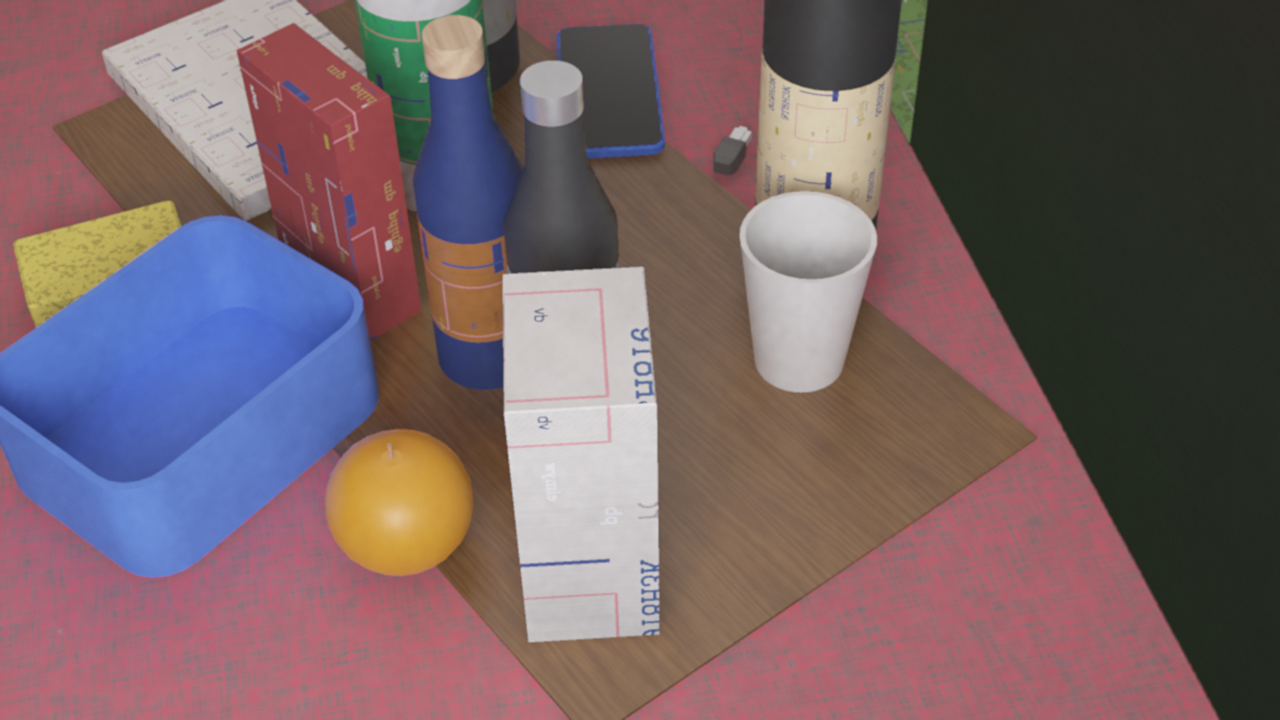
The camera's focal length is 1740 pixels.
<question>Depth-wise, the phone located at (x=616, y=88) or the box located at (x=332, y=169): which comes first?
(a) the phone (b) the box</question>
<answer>b</answer>
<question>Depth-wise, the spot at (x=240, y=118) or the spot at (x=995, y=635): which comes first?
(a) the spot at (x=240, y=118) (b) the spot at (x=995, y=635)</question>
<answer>b</answer>
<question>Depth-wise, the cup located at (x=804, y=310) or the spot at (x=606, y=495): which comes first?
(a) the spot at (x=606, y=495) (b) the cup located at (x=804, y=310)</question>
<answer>a</answer>
